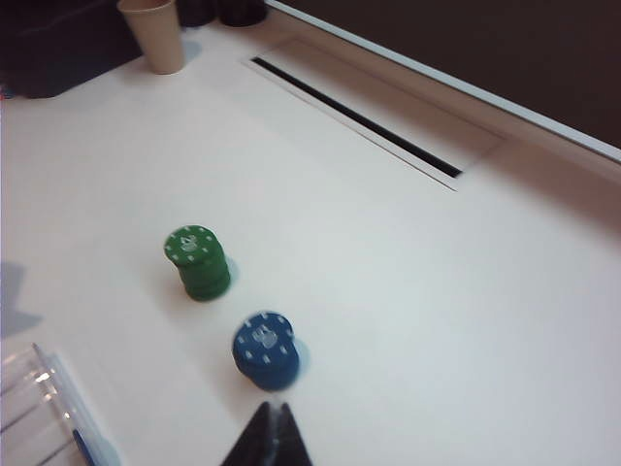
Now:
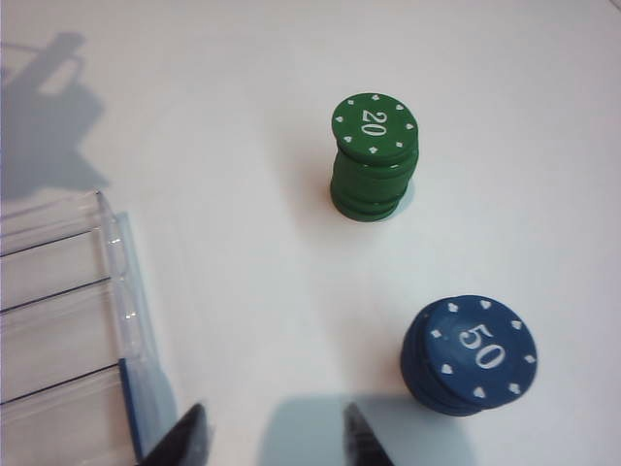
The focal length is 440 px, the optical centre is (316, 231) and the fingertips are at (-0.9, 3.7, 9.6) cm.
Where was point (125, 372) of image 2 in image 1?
[79, 438]
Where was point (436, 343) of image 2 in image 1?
[242, 345]
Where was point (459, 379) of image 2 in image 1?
[257, 357]
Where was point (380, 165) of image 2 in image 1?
[199, 264]
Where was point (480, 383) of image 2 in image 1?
[267, 355]
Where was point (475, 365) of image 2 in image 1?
[263, 348]
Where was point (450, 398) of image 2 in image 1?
[257, 370]
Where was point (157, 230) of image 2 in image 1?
[78, 355]
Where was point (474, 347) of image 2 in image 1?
[261, 338]
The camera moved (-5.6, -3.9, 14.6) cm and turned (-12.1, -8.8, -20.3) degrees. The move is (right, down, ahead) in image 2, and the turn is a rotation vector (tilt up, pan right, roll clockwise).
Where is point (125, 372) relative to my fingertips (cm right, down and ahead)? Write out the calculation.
In image 1: (79, 438)
Lens distortion: small
Without the rotation = (79, 438) rotated by (12.1, 8.8, 20.3) degrees = (135, 254)
Shift in y = 254 − 372 = -118 px
Pixels from centre = 254 − 231 = 23 px
Depth = (focal length × move down − pixels from centre × move ahead) ÷ shift = (440 × (-3.9) − 23 × 14.6) ÷ (-118) = (-1716 − 335.8) ÷ (-118) = -2051.8 ÷ (-118) = 17.4 cm
Right of the camera = (x − centre x) × depth ÷ focal length = (125 − 316) × 17.4 ÷ 440 = -7.6 cm
Down from the camera = (y − centre y) × depth ÷ focal length = (372 − 231) × 17.4 ÷ 440 = 5.6 cm
Offset = (right, down, depth) − fingertips = (-7.6, 5.6, 17.4) − (-0.9, 3.7, 9.6) = (-6.7, 1.9, 7.8) cm
If I closed now, would that point be between the fingertips? no
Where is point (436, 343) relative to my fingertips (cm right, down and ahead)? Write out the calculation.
In image 1: (242, 345)
Lens distortion: small
Without the rotation = (242, 345) rotated by (12.1, 8.8, 20.3) degrees = (293, 231)
Shift in x = 293 − 436 = -143 px
Pixels from centre = 293 − 316 = -23 px
Depth = (focal length × move right − pixels from centre × move ahead) ÷ shift = (440 × (-5.6) − (-23) × 14.6) ÷ (-143) = (-2464 − (-335.8)) ÷ (-143) = -2128.2 ÷ (-143) = 14.9 cm
Right of the camera = (x − centre x) × depth ÷ focal length = (436 − 316) × 14.9 ÷ 440 = 4.1 cm
Down from the camera = (y − centre y) × depth ÷ focal length = (343 − 231) × 14.9 ÷ 440 = 3.8 cm
Offset = (right, down, depth) − fingertips = (4.1, 3.8, 14.9) − (-0.9, 3.7, 9.6) = (5.0, 0.1, 5.3) cm
If I closed now, would that point be between the fingertips? no
